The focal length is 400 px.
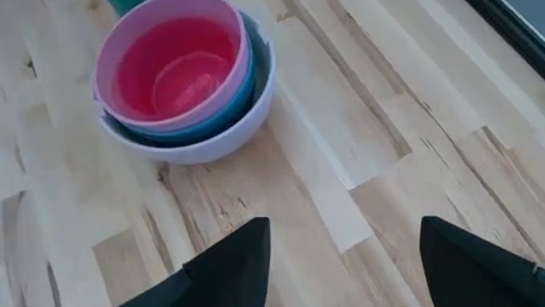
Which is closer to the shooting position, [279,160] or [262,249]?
[262,249]

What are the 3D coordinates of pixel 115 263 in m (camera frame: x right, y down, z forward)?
(-0.161, 0.114, 0.426)

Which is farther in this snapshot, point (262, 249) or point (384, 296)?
point (384, 296)

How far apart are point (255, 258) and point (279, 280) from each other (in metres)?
0.326

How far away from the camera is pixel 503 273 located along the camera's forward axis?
2.67 inches

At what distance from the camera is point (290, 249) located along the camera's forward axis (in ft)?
1.326

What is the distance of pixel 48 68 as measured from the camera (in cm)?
55.6

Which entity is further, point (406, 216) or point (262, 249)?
point (406, 216)

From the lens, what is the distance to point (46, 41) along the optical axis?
1.895 ft

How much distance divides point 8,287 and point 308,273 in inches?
12.24

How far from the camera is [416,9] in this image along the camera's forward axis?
51.3cm

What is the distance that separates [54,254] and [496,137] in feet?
1.621

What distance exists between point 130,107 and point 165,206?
112mm

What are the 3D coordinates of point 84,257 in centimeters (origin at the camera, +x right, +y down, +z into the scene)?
(-19.5, 10.9, 43.4)

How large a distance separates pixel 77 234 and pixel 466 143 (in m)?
0.435

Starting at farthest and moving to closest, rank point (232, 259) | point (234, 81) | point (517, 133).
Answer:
1. point (517, 133)
2. point (234, 81)
3. point (232, 259)

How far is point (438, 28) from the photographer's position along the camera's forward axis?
1.623ft

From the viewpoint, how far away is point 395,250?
38.8 cm

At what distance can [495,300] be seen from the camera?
6.7 centimetres

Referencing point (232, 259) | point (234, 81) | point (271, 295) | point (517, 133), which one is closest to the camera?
point (232, 259)

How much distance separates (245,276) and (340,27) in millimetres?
487

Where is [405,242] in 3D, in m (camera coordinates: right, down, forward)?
(0.134, 0.090, 0.390)

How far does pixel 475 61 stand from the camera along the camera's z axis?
1.532 feet
